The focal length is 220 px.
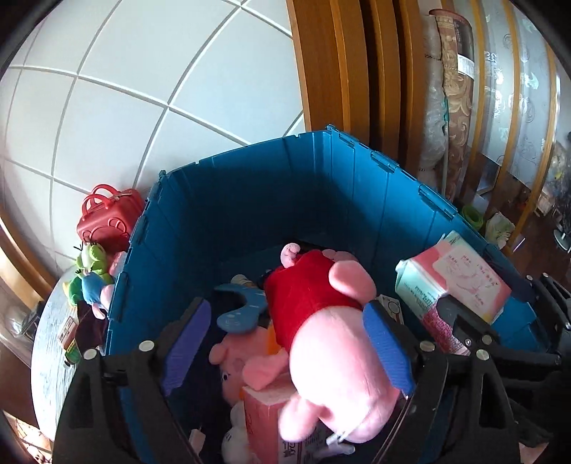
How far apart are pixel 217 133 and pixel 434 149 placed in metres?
0.914

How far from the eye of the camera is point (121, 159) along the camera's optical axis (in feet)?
1.903

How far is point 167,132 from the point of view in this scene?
0.598 meters

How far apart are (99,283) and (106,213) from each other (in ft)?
0.734

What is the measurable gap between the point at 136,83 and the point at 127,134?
0.612ft

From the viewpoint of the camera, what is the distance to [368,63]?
1.707ft

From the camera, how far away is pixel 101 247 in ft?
1.756

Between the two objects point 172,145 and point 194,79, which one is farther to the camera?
point 172,145

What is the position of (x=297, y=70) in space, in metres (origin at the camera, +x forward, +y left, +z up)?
(0.471, -0.035, 0.465)

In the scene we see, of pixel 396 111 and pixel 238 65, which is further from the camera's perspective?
pixel 396 111

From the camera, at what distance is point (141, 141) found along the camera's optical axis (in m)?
0.578

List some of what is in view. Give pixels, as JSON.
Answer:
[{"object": "blue bin", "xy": [249, 186]}, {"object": "pink plush pig", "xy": [321, 338]}]

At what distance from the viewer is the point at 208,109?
21.99 inches

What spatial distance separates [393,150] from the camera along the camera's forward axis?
0.731m

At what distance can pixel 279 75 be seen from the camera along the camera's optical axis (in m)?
0.479

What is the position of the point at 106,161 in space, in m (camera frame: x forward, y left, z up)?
(0.558, 0.643, 0.283)

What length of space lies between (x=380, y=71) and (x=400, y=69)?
0.396ft
